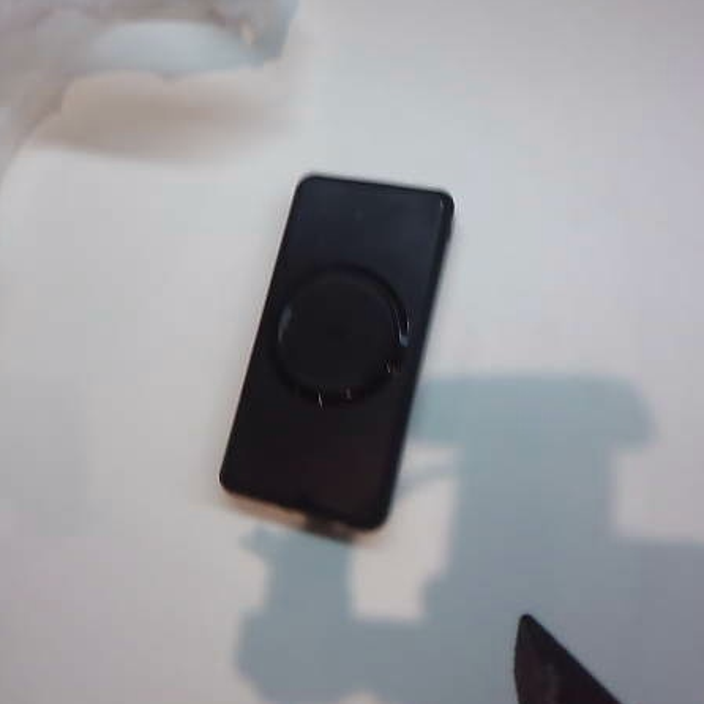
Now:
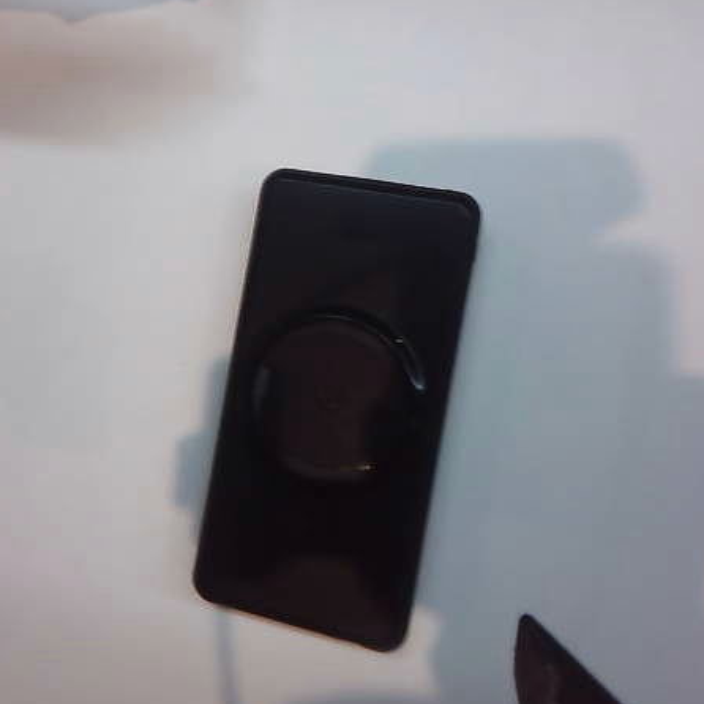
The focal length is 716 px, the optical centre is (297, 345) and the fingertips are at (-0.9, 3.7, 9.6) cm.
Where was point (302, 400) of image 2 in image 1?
[316, 330]
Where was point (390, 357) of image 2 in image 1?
[383, 301]
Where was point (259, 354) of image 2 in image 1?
[286, 297]
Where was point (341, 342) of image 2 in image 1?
[347, 290]
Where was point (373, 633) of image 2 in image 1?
[356, 512]
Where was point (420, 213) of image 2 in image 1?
[409, 202]
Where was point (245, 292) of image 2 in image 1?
[278, 258]
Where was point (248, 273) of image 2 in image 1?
[282, 244]
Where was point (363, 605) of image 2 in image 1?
[352, 490]
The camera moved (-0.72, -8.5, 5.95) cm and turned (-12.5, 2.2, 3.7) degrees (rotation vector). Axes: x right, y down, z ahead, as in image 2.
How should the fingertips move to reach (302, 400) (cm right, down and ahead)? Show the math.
Same point in image 1: (316, 330)
Lens distortion: small
Without the rotation = (316, 330) rotated by (12.5, -2.2, -3.7) degrees = (282, 170)
Parallax in y = 170 - 400 = -230 px
Pixels from centre = 170 - 345 = -175 px
Depth = (focal length * move down - pixels from centre * move ahead) / parallax = (716 * (-8.5) - (-175) * 5.95) / (-230) = (-6086 - (-1041.25)) / (-230) = -5044.75 / (-230) = 21.9 cm
Right of the camera = (x - centre x) * depth / focal length = (302 - 297) * 21.9 / 716 = 0.2 cm
Down from the camera = (y - centre y) * depth / focal length = (400 - 345) * 21.9 / 716 = 1.7 cm
Offset = (right, down, depth) - fingertips = (0.2, 1.7, 21.9) - (-0.9, 3.7, 9.6) = (1.1, -2.0, 12.3) cm
Between the fingers? no
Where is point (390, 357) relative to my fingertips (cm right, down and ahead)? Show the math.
Same point in image 1: (383, 301)
Lens distortion: small
Without the rotation = (383, 301) rotated by (12.5, -2.2, -3.7) degrees = (350, 135)
Parallax in y = 135 - 357 = -222 px
Pixels from centre = 135 - 345 = -210 px
Depth = (focal length * move down - pixels from centre * move ahead) / parallax = (716 * (-8.5) - (-210) * 5.95) / (-222) = (-6086 - (-1249.5)) / (-222) = -4836.5 / (-222) = 21.8 cm
Right of the camera = (x - centre x) * depth / focal length = (390 - 297) * 21.8 / 716 = 2.8 cm
Down from the camera = (y - centre y) * depth / focal length = (357 - 345) * 21.8 / 716 = 0.4 cm
Offset = (right, down, depth) - fingertips = (2.8, 0.4, 21.8) - (-0.9, 3.7, 9.6) = (3.7, -3.3, 12.2) cm
Between the fingers? no
